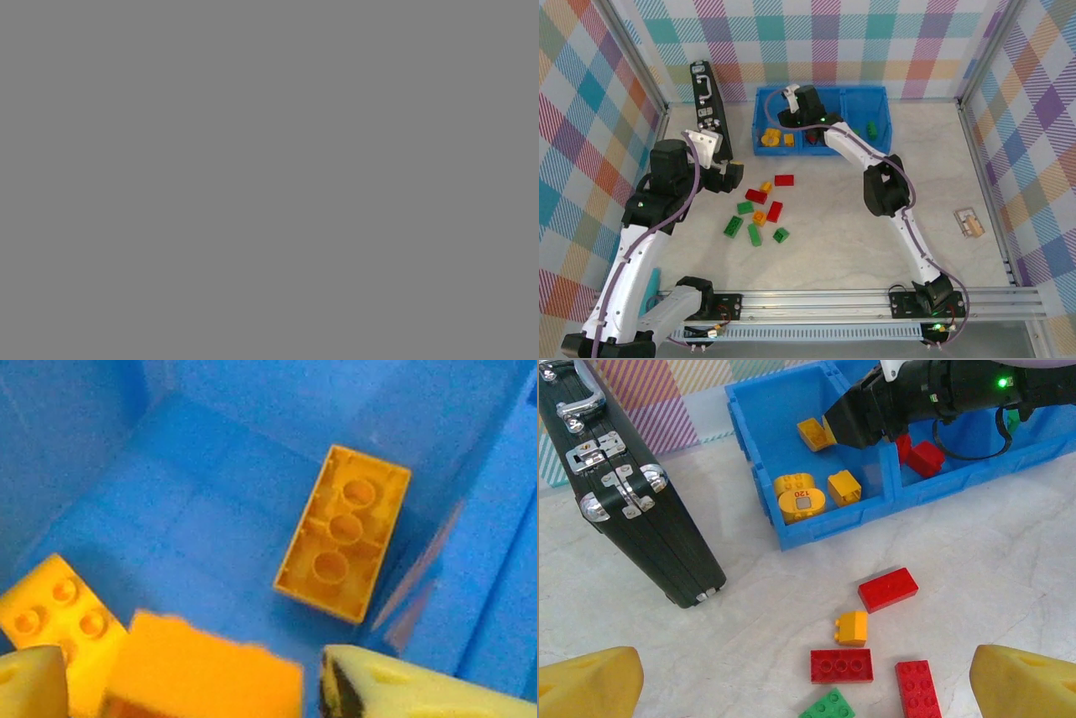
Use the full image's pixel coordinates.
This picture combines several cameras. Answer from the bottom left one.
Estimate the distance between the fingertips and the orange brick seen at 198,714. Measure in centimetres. 0.8
